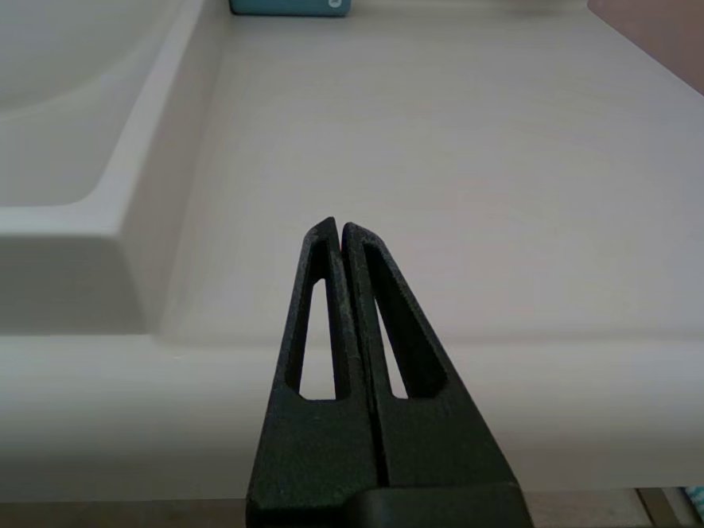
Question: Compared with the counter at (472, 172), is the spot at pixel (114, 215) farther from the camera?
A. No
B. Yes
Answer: A

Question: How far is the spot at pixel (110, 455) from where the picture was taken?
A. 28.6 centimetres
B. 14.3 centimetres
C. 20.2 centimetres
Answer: C

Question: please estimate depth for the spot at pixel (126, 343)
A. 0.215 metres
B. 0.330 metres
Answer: A

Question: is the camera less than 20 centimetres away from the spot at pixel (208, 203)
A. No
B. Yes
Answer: A

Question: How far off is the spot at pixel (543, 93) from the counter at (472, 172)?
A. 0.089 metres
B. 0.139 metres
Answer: B

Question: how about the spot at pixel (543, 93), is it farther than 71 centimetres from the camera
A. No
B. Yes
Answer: A

